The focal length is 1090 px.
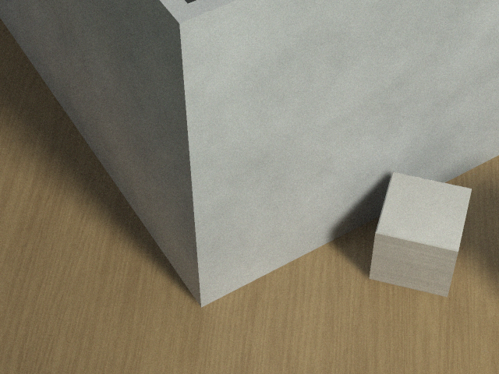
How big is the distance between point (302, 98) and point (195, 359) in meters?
0.165

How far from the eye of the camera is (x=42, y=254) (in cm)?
65.8

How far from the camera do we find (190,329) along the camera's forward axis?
24.56 inches

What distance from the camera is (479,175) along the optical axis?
69.5cm

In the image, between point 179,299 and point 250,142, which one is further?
point 179,299

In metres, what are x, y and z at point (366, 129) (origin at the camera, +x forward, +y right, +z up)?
(0.599, 0.064, 0.031)

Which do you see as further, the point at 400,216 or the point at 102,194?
the point at 102,194

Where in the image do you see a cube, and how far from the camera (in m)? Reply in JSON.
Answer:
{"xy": [419, 234], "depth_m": 0.608}

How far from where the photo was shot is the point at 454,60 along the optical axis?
1.968ft

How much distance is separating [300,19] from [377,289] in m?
0.200

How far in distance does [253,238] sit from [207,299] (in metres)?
0.048

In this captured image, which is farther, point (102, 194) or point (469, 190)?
point (102, 194)

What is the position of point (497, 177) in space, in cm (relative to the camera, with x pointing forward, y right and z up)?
(69.4, 15.8, 0.6)

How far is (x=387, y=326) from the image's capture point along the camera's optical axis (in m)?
0.624

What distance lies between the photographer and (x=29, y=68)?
29.90 inches

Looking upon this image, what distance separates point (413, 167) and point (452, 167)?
0.039 metres

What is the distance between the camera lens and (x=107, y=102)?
2.051 feet

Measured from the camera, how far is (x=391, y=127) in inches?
24.08
